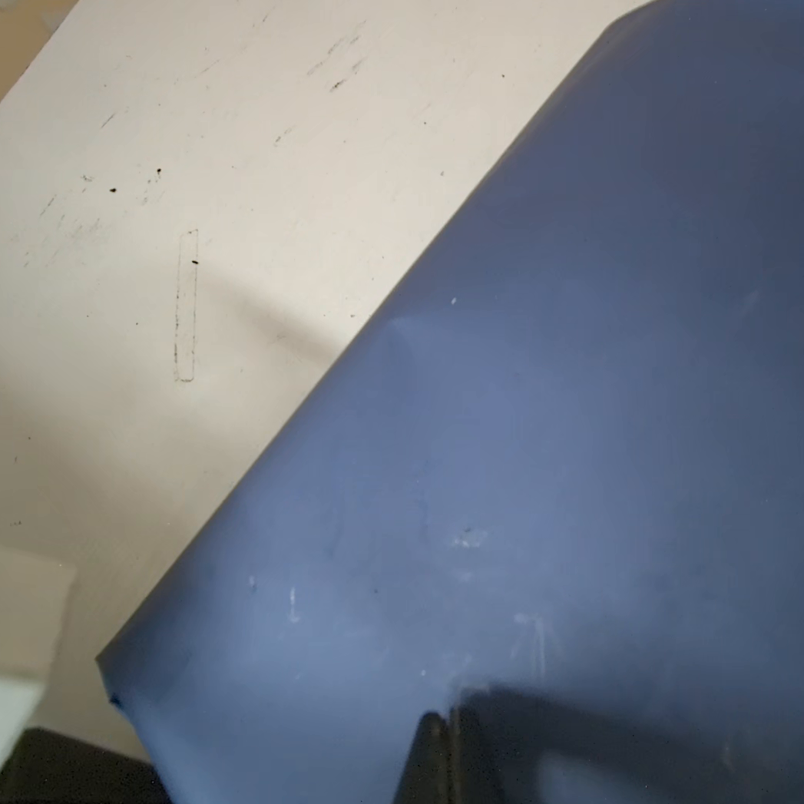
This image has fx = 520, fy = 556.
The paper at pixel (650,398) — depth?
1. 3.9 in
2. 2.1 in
1

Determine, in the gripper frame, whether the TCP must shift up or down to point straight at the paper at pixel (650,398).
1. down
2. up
2

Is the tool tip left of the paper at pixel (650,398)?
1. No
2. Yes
2

